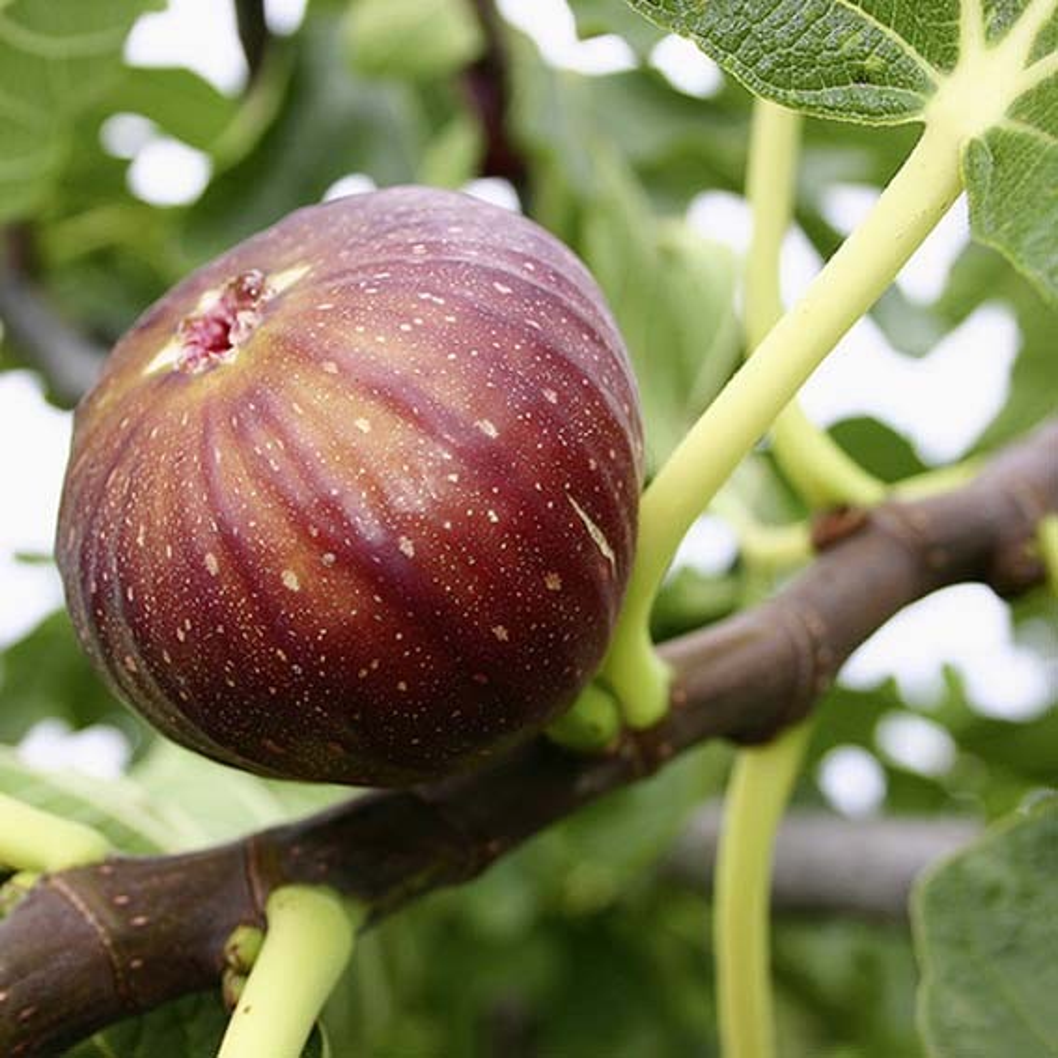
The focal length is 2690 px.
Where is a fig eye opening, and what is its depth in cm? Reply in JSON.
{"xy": [222, 323], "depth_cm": 22.0}
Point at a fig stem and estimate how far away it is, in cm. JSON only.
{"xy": [771, 396], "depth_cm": 21.9}
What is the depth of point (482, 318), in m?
0.214
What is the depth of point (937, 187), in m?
0.216
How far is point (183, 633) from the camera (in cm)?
21.1
